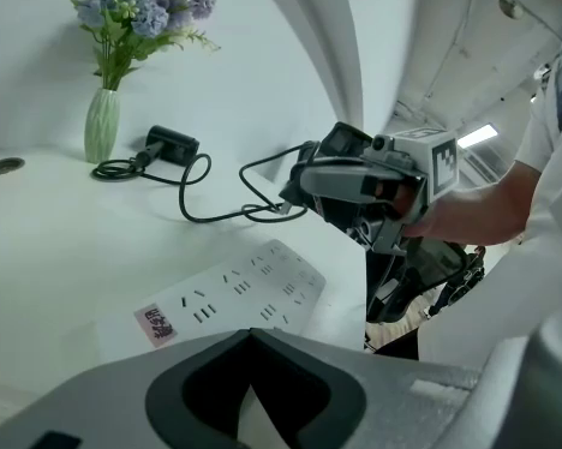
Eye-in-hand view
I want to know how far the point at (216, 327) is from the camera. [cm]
Roughly 10.4 cm from the viewpoint.
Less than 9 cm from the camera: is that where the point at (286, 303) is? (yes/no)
No.
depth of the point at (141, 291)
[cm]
Somewhere near 11.7 cm.
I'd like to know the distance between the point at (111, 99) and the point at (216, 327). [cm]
About 35.4 cm.
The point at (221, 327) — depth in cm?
10.7 cm.
